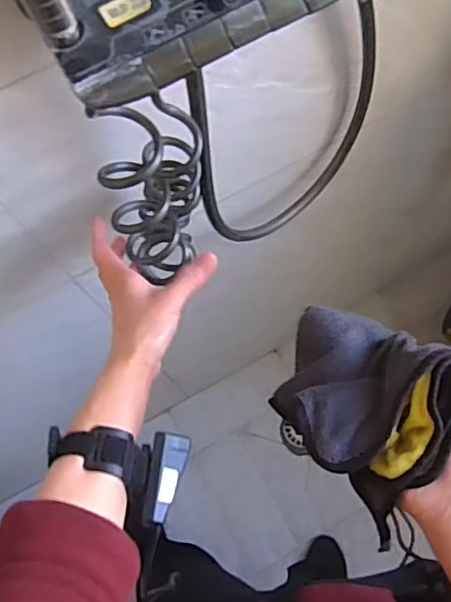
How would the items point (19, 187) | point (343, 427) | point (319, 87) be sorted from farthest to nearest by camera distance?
point (319, 87) > point (19, 187) > point (343, 427)

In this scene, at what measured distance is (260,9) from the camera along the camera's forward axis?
36.8cm

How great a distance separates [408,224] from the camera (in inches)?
45.23

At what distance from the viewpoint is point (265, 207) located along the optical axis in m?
0.796

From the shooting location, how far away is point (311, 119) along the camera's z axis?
27.18 inches

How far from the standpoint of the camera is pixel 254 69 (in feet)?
1.849

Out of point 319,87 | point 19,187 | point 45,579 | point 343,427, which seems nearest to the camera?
point 45,579

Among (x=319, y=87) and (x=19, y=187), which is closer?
(x=19, y=187)

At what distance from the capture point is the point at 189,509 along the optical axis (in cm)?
135.7

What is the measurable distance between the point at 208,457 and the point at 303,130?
0.877 meters

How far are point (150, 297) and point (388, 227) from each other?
753 mm

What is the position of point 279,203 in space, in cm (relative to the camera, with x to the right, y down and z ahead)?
(7.3, -12.7, 80.0)

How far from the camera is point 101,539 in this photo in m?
0.397

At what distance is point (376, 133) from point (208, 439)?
815mm

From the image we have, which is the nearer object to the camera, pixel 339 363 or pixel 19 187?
pixel 339 363

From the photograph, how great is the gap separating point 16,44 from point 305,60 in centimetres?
27.7

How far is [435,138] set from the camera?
881 millimetres

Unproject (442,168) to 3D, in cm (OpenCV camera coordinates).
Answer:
(35.2, -21.2, 96.2)

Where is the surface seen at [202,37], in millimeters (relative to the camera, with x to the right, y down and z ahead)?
(-12, -153, 365)

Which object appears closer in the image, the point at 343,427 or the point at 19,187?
the point at 343,427

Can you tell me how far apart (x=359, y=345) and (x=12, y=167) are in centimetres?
32.6

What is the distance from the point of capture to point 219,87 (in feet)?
1.858

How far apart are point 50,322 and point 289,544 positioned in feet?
2.513
